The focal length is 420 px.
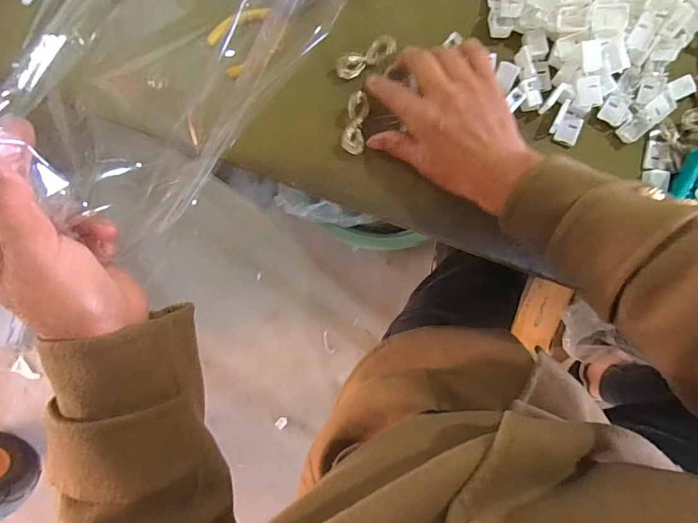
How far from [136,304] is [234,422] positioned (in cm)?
90.6

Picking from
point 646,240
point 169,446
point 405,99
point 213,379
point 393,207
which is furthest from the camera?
point 213,379

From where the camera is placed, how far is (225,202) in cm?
108.5

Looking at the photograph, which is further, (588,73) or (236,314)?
(236,314)

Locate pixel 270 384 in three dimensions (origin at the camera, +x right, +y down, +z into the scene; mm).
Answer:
(-199, 315, 1096)

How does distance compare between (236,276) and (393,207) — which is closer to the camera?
(393,207)

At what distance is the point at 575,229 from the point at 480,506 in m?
0.177

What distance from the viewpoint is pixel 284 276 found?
1.113m

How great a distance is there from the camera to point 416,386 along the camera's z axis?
0.409m

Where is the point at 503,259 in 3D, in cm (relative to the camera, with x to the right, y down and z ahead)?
(14.2, -0.2, 37.4)

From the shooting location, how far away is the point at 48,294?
0.767 ft

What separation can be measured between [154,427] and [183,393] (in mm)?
29

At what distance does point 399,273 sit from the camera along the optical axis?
3.513 feet

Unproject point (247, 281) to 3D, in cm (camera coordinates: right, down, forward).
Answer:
(-26.1, 5.2, 111.0)

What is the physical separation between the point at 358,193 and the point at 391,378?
0.194 m

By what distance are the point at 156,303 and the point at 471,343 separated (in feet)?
2.919

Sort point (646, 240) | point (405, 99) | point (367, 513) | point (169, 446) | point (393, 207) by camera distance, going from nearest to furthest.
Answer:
point (367, 513), point (646, 240), point (169, 446), point (405, 99), point (393, 207)

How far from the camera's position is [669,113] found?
359 millimetres

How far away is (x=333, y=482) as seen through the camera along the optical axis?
243 mm

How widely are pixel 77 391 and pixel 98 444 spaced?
35 mm

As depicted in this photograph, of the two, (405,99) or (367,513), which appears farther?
(405,99)

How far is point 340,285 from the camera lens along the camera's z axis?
3.567ft

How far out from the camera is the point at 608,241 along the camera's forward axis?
253mm
